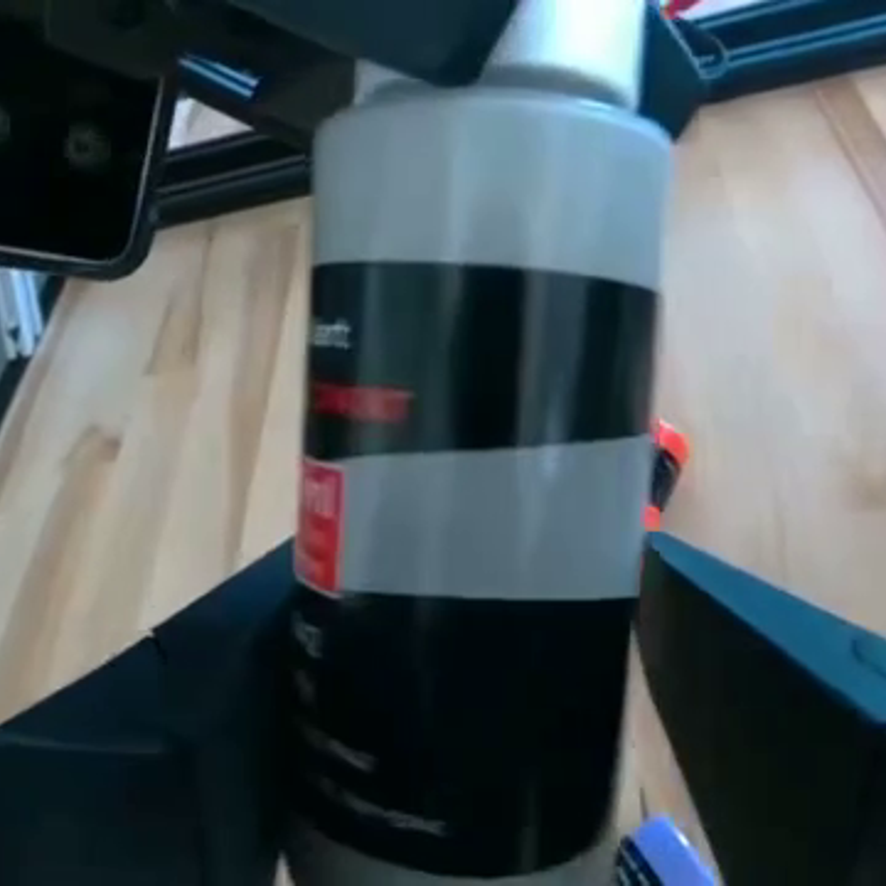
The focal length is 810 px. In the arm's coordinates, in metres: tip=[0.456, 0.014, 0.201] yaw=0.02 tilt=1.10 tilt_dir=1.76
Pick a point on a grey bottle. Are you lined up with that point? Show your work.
Grey bottle: pixel (483, 444)
Where the gripper would land, going straight down: (496, 572)
Error right in the image ≈ 0.009 m
Error up in the image ≈ -0.012 m (measured in the arm's xy plane; from this camera angle, the point appears above the landing spot)
Image right, in the arm's axes = (cos(yaw), sin(yaw)) = (cos(0.02), sin(0.02)) = (1.000, 0.020)
Image up, in the arm's axes = (-sin(yaw), cos(yaw)) = (-0.020, 1.000)
Move = error right · image right + error up · image up = 0.009 · (1.000, 0.020) + (-0.012) · (-0.020, 1.000) = (0.009, -0.012) m
New position = tip + move = (0.456, 0.014) + (0.009, -0.012) = (0.465, 0.002) m
Length of the move = √(0.009² + (-0.012)²) = 0.015 m
Lined up (within 0.02 m)? 0.015 < 0.02, so yes
